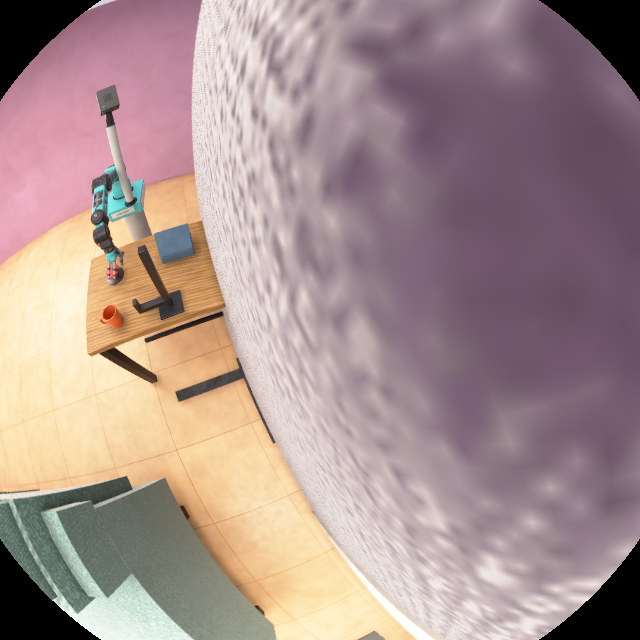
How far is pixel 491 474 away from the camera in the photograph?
0.053 m

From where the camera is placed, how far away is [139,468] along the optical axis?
3.553 ft

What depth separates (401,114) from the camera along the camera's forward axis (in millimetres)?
45

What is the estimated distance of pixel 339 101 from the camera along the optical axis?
6.0 cm

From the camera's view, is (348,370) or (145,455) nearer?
(348,370)

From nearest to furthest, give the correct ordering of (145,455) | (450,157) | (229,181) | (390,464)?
(450,157)
(390,464)
(229,181)
(145,455)

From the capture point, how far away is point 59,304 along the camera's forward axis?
1.306 m

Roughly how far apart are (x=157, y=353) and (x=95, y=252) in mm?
1589

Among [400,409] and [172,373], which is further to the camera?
[172,373]

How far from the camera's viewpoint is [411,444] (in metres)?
0.093

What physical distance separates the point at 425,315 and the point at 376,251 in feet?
0.092

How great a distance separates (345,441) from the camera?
0.171 metres

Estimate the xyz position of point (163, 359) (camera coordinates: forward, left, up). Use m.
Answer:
(1.497, 1.199, -0.303)

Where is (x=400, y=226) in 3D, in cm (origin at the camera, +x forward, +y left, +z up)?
(6.5, -2.5, 2.9)

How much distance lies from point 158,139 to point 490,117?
3.456m

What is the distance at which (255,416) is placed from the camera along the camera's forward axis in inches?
59.81

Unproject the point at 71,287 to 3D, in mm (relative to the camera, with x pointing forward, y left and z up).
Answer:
(1420, 2585, 338)

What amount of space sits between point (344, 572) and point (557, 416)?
2.217 meters

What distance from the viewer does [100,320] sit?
0.711 m

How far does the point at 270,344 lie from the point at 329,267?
215 millimetres

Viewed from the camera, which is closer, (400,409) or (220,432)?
(400,409)

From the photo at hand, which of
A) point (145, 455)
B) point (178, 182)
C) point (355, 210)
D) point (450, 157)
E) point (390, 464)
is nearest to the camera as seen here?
point (450, 157)

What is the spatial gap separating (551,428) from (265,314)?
27.1 cm
